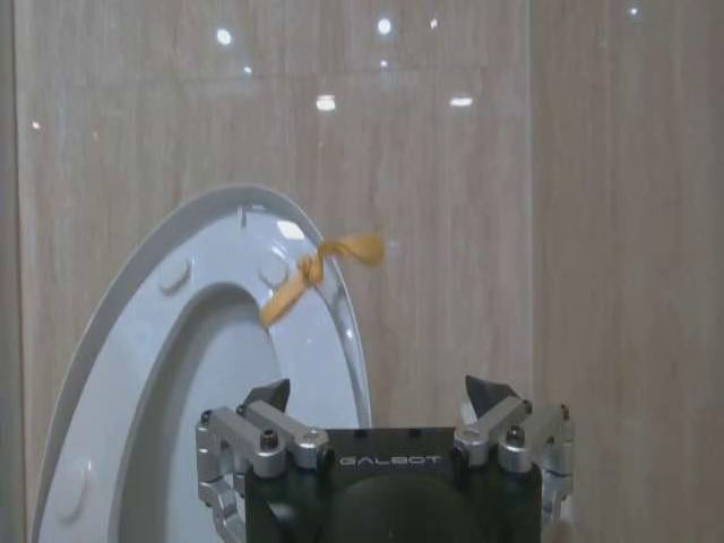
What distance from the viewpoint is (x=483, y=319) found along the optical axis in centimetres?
69.9

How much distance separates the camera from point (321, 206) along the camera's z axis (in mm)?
728

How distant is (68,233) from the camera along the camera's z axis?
754 mm

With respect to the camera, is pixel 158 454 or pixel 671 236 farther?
pixel 158 454

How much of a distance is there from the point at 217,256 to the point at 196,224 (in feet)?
0.196

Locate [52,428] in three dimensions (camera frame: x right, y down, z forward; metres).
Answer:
(-0.362, 0.131, 0.418)

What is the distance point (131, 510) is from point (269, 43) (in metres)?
0.636

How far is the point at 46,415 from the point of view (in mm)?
740

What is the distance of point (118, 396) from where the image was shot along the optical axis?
0.427m

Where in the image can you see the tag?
[309, 270]

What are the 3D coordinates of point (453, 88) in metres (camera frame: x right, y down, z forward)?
(0.176, -0.279, 0.704)

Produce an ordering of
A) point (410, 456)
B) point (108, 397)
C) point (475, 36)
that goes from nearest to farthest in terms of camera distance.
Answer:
1. point (410, 456)
2. point (108, 397)
3. point (475, 36)

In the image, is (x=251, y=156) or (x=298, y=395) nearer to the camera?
(x=298, y=395)

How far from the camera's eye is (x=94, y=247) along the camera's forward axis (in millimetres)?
751

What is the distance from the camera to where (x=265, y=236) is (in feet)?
1.511

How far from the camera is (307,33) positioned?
0.714 m

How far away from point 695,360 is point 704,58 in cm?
20.0

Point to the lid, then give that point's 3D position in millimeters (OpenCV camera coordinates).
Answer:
(204, 373), at (-205, 92, 467)

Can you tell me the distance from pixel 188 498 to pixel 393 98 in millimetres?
607
